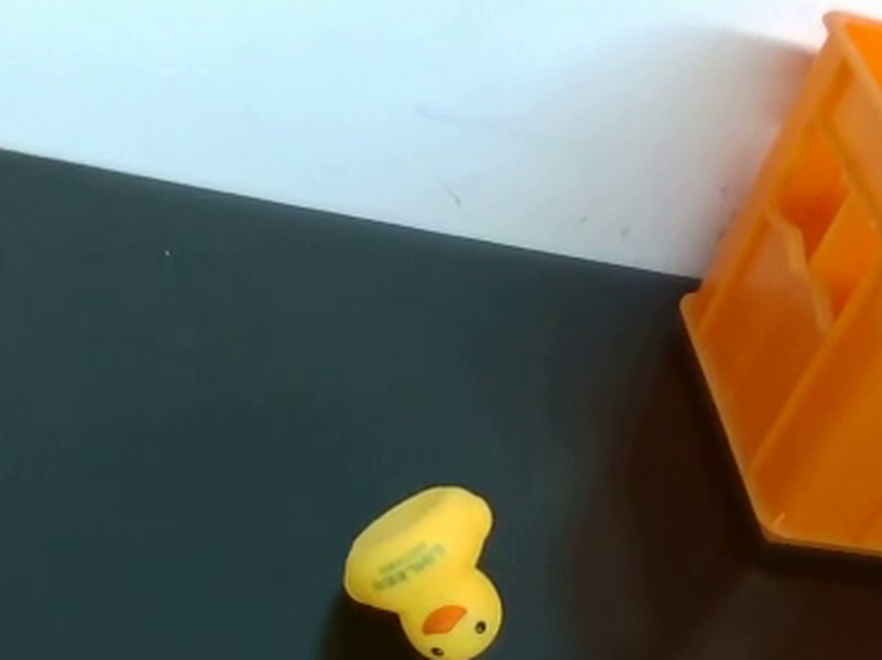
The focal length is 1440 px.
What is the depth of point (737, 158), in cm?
61.3
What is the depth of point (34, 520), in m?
0.444
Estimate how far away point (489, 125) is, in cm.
59.2
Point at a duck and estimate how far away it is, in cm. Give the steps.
Pixel: (411, 565)
Edge pixels: (379, 517), (501, 617)
Size in pixels = sqrt((501 - 379)^2 + (617 - 517)^2) = 158 px
Real size ≈ 4.9 cm
Distance = focal length * real size / size in pixels = 1440 * 4.9 / 158 = 44.7 cm
